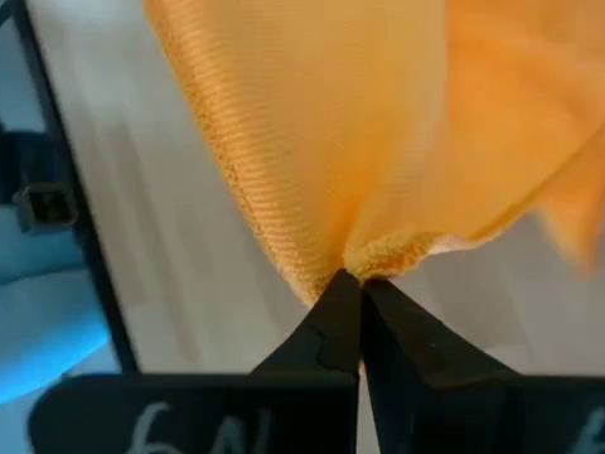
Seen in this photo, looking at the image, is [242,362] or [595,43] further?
[242,362]

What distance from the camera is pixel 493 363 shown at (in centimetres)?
5.9

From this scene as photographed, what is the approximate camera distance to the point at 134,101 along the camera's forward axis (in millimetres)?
411

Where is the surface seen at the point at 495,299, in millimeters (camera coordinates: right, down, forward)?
(130, 49, 268)

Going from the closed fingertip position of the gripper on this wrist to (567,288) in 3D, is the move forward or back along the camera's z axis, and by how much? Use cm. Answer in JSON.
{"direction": "forward", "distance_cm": 13.7}

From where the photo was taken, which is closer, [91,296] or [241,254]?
[241,254]

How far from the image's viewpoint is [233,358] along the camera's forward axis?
0.39 m

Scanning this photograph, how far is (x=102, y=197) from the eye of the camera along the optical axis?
1.481 ft

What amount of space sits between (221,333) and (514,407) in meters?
0.38

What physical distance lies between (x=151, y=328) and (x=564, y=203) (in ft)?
1.30

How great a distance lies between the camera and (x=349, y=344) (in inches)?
2.61

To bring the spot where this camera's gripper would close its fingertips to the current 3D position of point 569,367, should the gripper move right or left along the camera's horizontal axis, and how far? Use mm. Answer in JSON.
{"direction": "right", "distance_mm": 155}

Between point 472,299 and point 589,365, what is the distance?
0.08 meters

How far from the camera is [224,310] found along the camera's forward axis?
0.39m

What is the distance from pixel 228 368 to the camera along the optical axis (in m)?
0.39

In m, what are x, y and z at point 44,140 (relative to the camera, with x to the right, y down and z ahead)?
(-0.298, -0.100, 0.483)

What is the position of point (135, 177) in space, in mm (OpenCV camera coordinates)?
(-169, -51, 423)

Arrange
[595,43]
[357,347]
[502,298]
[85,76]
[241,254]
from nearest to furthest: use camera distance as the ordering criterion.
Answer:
[357,347], [595,43], [502,298], [241,254], [85,76]

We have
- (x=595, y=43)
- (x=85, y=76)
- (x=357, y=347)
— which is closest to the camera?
(x=357, y=347)

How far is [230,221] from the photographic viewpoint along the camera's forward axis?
1.218ft

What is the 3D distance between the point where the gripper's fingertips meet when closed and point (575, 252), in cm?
20.3

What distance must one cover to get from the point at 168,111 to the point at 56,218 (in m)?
0.19

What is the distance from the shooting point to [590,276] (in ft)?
0.79

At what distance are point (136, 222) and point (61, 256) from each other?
0.13 meters

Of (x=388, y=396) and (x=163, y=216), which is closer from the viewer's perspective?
(x=388, y=396)

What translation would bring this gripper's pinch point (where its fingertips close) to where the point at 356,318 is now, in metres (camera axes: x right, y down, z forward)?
(-0.006, -0.002, -0.032)

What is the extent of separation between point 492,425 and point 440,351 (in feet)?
0.09
